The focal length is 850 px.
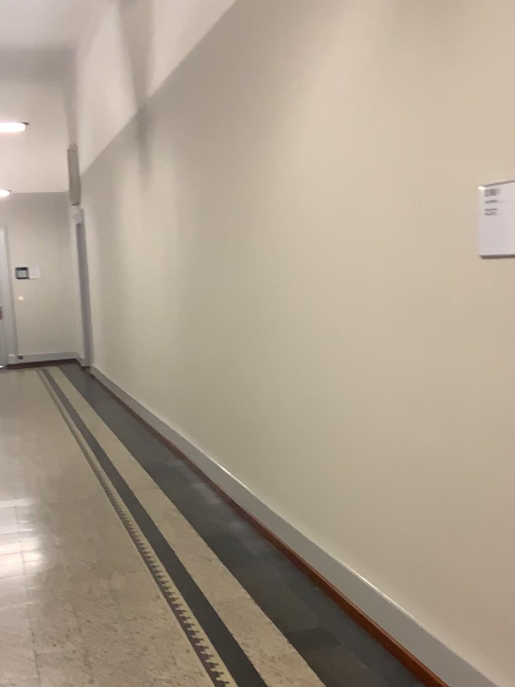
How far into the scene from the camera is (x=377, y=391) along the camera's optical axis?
340 cm

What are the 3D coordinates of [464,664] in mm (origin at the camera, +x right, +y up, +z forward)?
(697, -1078, 2828)

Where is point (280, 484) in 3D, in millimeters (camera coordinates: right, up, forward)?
(125, -759, 4550)

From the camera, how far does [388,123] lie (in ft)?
10.5

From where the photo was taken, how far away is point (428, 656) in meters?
3.05

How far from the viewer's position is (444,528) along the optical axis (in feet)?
9.70

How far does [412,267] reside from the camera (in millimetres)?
3078

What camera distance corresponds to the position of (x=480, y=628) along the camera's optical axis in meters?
2.75

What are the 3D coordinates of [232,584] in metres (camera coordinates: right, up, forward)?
(-0.12, -1.18, 4.09)

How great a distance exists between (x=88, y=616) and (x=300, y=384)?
4.85 feet

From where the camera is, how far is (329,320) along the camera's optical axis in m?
3.81

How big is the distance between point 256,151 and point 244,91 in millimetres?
419

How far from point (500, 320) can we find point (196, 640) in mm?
1882

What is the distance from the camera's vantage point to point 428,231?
9.70ft

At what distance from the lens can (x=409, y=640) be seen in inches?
127
